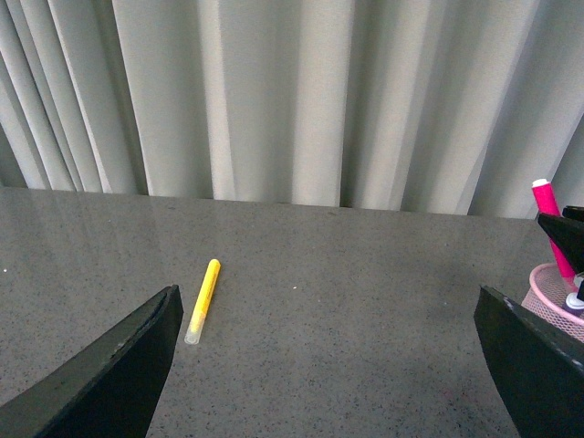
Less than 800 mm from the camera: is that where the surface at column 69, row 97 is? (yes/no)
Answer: yes
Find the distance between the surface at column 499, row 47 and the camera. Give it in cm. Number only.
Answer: 51.7
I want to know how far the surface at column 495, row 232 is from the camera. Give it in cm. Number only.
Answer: 62.1
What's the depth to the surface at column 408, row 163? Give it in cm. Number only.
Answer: 63.0
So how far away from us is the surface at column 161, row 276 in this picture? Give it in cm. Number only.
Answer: 48.5
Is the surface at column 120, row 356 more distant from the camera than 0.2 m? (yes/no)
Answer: no
